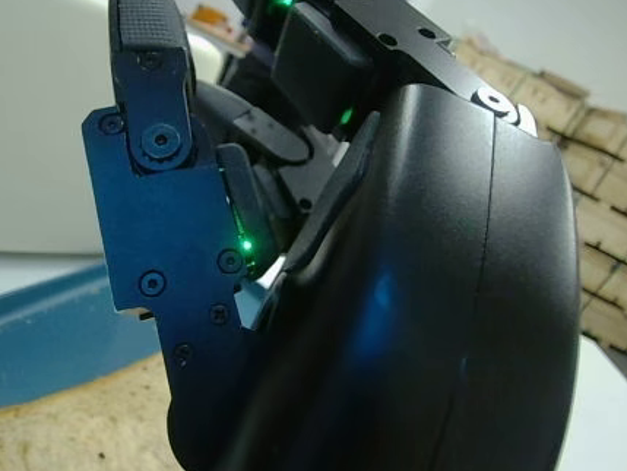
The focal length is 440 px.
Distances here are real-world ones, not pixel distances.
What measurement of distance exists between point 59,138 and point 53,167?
0.019m

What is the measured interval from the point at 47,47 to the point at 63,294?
0.138m

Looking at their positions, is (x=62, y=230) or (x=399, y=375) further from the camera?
(x=62, y=230)

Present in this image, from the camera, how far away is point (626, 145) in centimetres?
270.9

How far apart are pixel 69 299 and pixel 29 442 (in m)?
0.098

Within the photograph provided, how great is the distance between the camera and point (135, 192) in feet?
0.243

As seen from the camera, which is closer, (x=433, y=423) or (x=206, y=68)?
(x=433, y=423)

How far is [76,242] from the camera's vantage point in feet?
0.917

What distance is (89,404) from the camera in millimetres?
198

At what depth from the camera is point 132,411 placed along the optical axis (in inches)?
8.23

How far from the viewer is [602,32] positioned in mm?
2806

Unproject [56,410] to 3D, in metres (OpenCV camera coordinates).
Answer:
(-0.109, 0.074, 0.185)

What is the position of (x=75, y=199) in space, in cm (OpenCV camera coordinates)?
(-14.9, -2.2, 26.1)

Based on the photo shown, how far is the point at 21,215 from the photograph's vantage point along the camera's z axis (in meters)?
0.245

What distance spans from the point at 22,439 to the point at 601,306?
3.665 metres

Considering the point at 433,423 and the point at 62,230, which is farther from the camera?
the point at 62,230

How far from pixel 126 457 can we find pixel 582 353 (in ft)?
2.085

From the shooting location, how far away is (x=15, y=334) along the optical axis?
0.213 meters

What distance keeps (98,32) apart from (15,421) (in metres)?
0.186

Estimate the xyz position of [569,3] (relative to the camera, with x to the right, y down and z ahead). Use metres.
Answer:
(1.603, -1.455, 2.783)

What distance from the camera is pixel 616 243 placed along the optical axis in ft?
9.960
